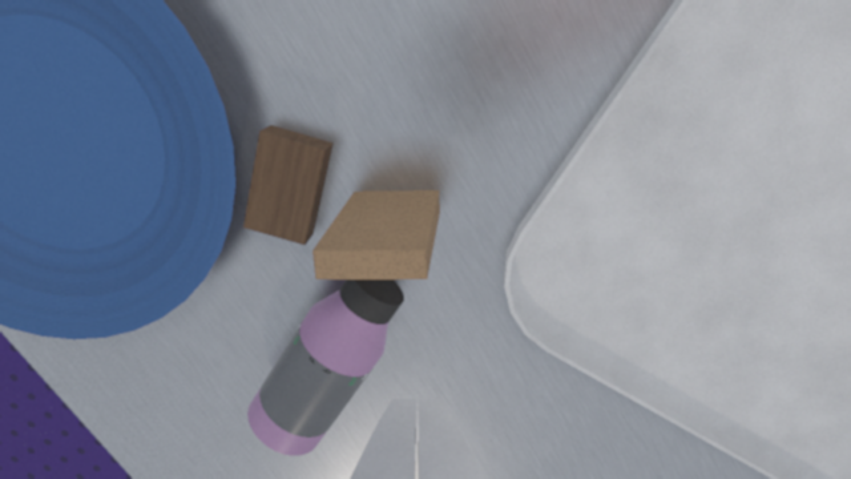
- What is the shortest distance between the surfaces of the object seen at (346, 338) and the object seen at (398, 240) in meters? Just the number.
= 0.022
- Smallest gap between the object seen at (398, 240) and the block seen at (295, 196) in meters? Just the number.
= 0.015
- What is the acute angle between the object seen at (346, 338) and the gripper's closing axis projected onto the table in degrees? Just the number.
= 58
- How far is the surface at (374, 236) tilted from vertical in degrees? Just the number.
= 0
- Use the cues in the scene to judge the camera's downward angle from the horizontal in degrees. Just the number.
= 69
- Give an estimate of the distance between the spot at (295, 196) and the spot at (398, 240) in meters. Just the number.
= 0.078
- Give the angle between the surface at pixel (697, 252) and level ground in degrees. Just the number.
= 0
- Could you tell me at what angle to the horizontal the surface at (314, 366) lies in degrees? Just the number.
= 16
